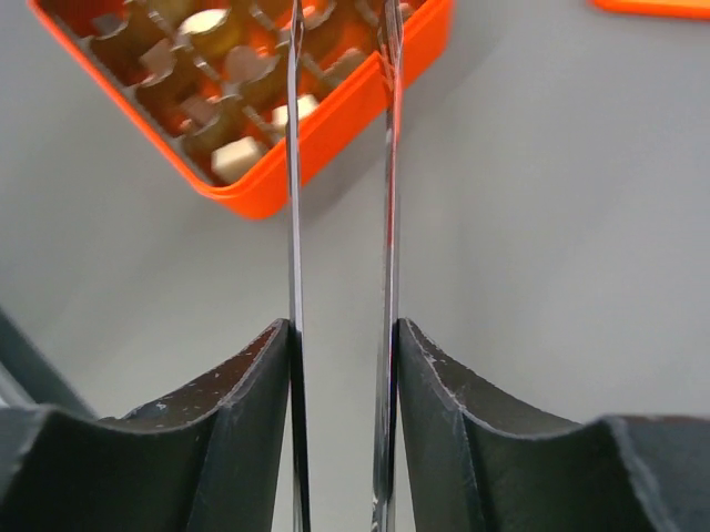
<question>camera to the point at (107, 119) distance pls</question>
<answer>29.4 cm</answer>
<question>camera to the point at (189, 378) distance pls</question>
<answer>27.0 cm</answer>
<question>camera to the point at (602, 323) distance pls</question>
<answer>24.8 cm</answer>
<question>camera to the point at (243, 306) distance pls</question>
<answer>27.1 cm</answer>
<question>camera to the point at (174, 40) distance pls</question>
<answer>25.5 cm</answer>
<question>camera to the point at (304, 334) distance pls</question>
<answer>26.5 cm</answer>
